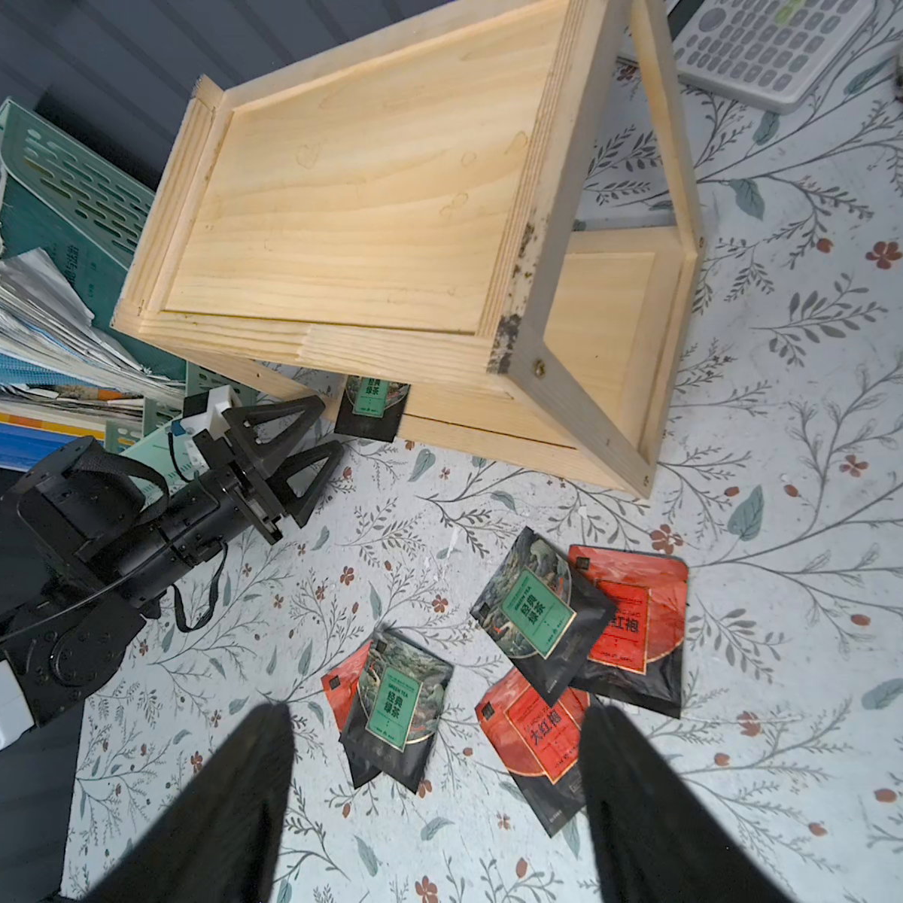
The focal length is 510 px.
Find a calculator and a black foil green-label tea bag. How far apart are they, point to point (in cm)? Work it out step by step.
Calculator: pixel (755, 51), depth ~ 37.3 cm
Black foil green-label tea bag: pixel (545, 612), depth ~ 36.2 cm
Difference across the image ~ 41.5 cm
Depth difference = 37.3 - 36.2 = 1.1 cm
Straight-line distance = sqrt(difference across the image**2 + depth difference**2) = sqrt(41.5**2 + 1.1**2) = 41.5 cm
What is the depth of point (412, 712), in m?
0.404
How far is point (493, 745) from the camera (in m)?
0.363
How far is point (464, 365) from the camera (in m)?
0.190
